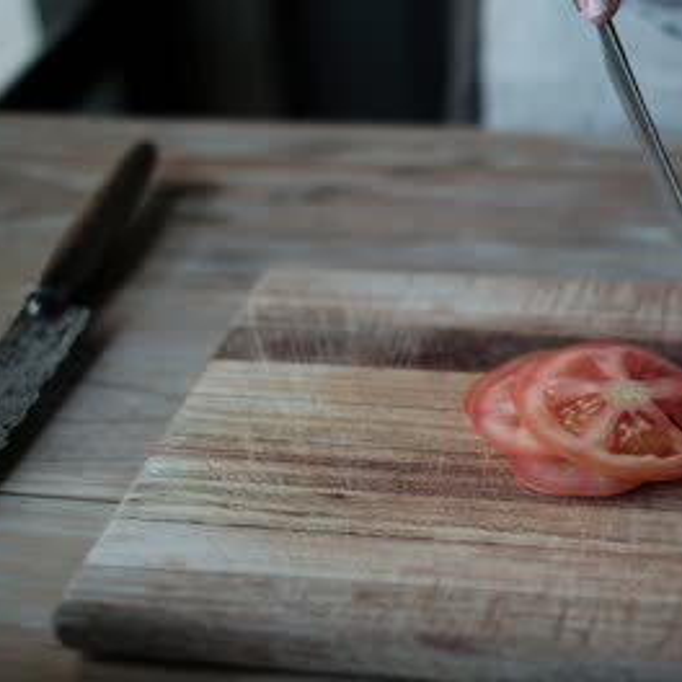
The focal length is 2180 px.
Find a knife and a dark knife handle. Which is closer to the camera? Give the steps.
Knife: at (662, 164), depth ≈ 70.3 cm
Dark knife handle: at (94, 231), depth ≈ 85.4 cm
Comparison: 70.3 < 85.4
Closer to the camera: knife
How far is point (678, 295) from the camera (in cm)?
80.8
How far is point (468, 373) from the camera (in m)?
0.770
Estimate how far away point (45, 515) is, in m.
0.733
